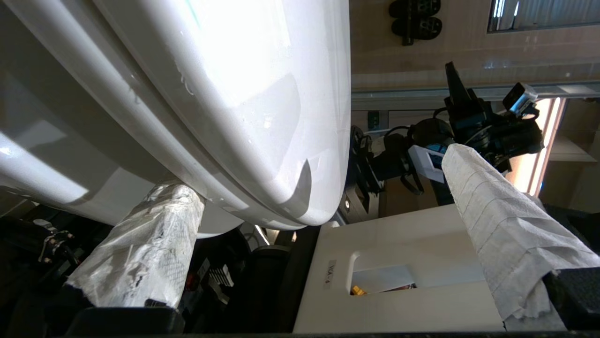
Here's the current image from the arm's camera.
* **farther from viewpoint pixel column 397, row 57 vs pixel column 513, row 109:** Pixel column 397, row 57.
* **farther from viewpoint pixel column 66, row 247 vs pixel column 492, row 49:** Pixel column 492, row 49.
* **farther from viewpoint pixel column 488, row 24 vs pixel column 465, row 313:** Pixel column 488, row 24.
* **pixel column 66, row 247–pixel column 496, row 26 distance:** 1.67 m.
* **pixel column 492, row 49 ↔ pixel column 465, row 313 distance:** 1.49 m.
